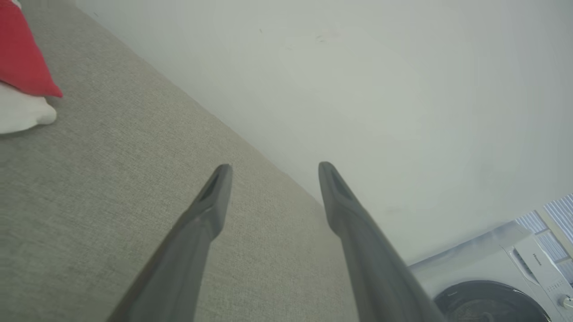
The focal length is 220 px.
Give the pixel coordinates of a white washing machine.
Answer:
(501,277)

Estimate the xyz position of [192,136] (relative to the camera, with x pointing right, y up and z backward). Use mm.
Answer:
(-133, 27, -317)

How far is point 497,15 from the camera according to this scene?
1.678ft

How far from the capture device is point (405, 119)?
65.7 cm

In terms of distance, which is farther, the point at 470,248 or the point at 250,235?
the point at 470,248

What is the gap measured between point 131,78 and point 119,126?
108 mm

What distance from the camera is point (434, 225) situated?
0.993m

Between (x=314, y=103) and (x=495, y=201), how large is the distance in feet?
3.225

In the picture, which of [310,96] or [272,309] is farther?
[310,96]

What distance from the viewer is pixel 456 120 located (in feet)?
2.220

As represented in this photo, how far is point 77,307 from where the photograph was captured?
13.0 cm

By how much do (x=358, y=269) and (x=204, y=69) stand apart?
569 millimetres

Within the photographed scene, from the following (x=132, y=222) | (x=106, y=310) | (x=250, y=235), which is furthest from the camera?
(x=250, y=235)

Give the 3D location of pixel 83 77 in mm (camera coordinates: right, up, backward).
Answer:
(-221, 85, -233)

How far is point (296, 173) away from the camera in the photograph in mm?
735

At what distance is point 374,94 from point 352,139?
0.481 ft

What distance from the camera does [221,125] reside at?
0.419 meters

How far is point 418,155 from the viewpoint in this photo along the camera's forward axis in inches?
29.32
